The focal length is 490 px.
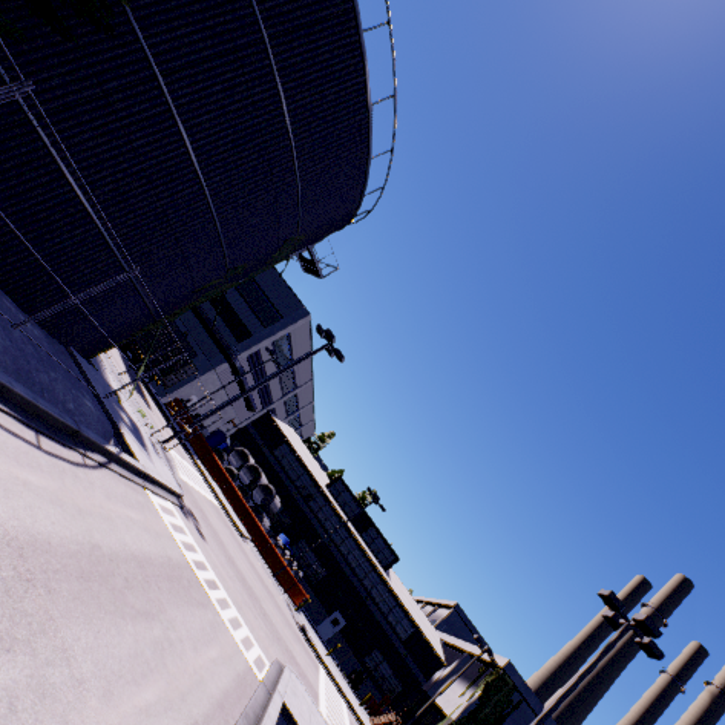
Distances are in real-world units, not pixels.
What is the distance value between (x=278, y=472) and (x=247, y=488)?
786 cm

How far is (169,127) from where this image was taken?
1369cm

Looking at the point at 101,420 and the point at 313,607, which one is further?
the point at 313,607

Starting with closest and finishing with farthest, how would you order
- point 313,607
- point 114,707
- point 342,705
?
point 114,707, point 342,705, point 313,607

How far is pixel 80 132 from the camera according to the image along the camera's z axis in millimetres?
12685

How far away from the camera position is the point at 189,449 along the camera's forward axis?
119ft

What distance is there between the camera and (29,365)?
11.6 metres

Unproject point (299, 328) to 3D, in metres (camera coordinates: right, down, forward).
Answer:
(-6.01, -3.12, 48.12)

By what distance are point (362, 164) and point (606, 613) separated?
59.8 ft

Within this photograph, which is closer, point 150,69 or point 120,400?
point 150,69

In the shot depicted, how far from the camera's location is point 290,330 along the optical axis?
1839 inches

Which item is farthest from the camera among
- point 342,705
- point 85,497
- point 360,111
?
point 342,705

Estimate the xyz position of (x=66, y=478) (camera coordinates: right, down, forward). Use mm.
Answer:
(-5528, 2214, 9424)

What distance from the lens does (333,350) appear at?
27.1m

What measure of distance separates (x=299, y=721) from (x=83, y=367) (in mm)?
12876

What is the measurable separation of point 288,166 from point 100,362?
1190 centimetres

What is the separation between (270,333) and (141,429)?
1014 inches

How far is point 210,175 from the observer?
593 inches

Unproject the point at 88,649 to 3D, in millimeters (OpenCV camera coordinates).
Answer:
(-3433, 3613, 6188)

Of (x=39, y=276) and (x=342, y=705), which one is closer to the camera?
(x=39, y=276)

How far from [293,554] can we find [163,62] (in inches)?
1677

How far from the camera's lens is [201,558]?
1657 centimetres

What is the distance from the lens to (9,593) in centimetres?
545
